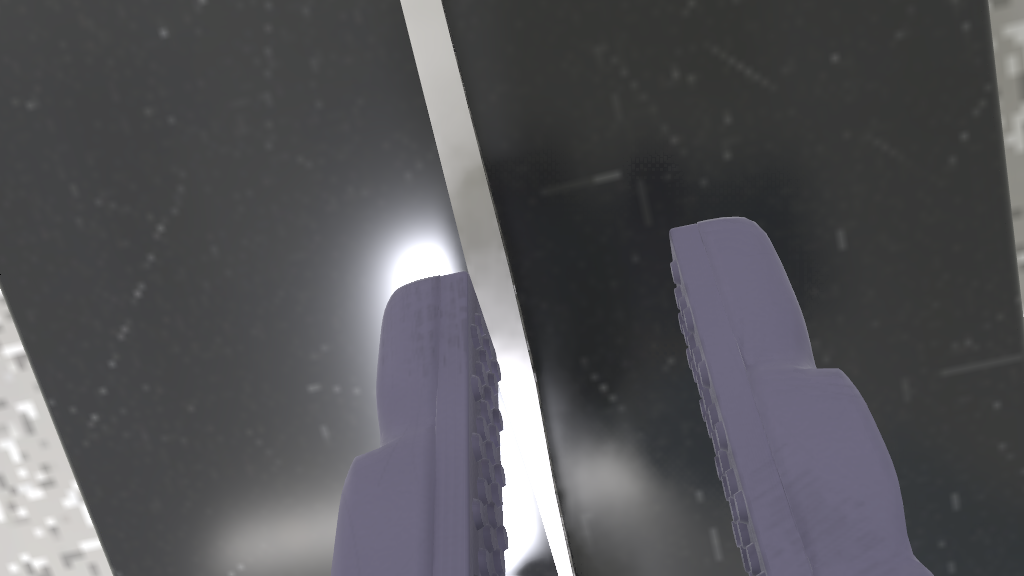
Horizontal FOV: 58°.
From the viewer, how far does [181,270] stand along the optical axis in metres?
0.156

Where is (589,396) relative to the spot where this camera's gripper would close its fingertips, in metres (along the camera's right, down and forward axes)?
(0.017, 0.016, 0.040)

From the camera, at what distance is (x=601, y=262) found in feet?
0.501

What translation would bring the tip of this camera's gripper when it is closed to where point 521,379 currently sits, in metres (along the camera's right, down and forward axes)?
(0.005, 0.012, 0.035)

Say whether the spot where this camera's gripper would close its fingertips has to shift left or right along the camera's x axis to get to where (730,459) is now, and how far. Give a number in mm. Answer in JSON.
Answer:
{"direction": "right", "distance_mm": 24}

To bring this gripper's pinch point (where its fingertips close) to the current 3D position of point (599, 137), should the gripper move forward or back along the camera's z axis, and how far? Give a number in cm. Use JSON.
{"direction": "forward", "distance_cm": 2.9}

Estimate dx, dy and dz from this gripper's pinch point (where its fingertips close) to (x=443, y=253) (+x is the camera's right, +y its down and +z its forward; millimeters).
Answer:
(-8, -9, 35)

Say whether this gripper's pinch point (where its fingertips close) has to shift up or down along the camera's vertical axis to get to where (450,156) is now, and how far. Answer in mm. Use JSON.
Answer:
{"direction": "up", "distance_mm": 24}

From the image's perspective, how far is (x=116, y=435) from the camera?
16.5 centimetres

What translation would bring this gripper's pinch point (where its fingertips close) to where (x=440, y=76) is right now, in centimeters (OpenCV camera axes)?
(-0.8, -3.6, 2.5)

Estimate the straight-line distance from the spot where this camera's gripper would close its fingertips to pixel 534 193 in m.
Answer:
0.037

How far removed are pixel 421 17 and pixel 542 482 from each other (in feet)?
0.261

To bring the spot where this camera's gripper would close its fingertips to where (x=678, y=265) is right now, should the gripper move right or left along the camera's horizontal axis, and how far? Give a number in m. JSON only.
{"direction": "right", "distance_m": 0.022}

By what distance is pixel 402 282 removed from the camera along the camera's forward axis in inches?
6.11

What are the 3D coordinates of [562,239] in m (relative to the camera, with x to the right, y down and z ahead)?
(0.008, -0.008, 0.152)

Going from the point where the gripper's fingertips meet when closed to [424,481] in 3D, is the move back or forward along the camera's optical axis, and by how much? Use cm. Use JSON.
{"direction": "back", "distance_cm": 3.0}

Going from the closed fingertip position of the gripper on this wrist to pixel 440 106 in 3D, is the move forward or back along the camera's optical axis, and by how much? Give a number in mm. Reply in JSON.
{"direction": "forward", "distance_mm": 26}

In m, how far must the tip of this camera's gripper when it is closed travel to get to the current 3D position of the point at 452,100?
0.042
